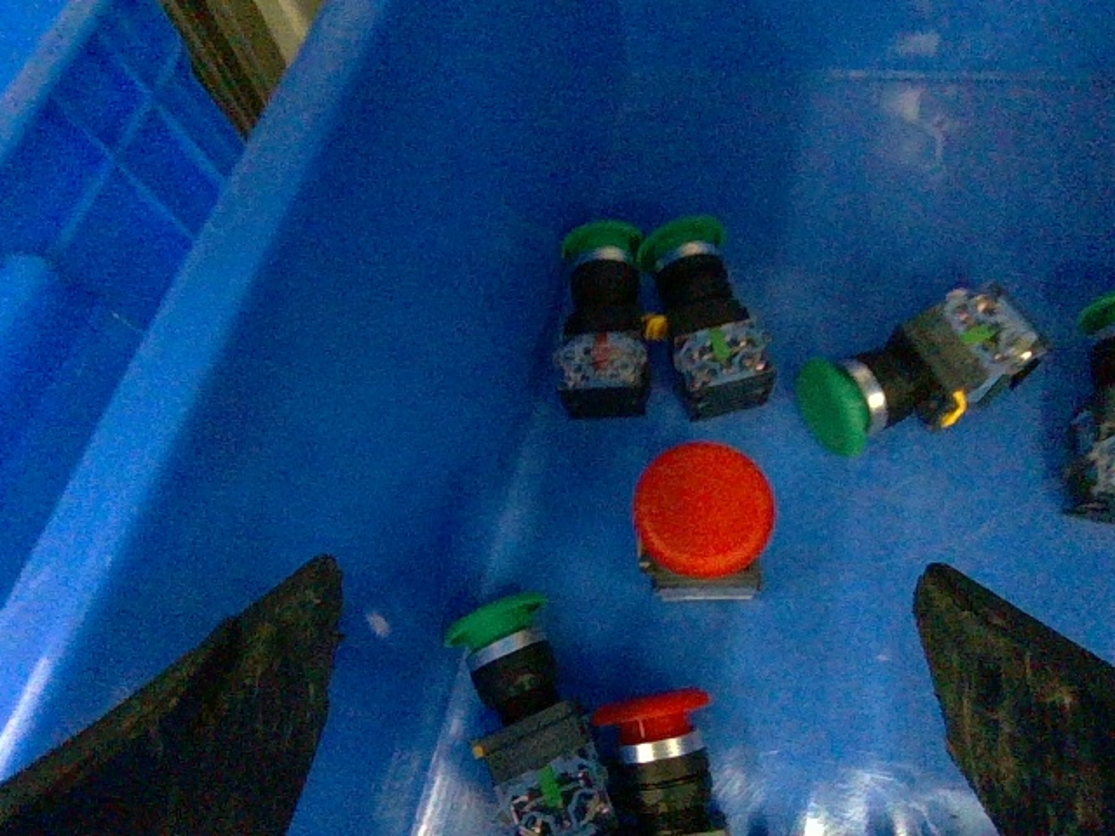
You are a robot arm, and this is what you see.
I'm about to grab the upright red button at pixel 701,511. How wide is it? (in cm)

4.0 cm.

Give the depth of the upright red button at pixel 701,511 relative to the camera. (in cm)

19.8 cm.

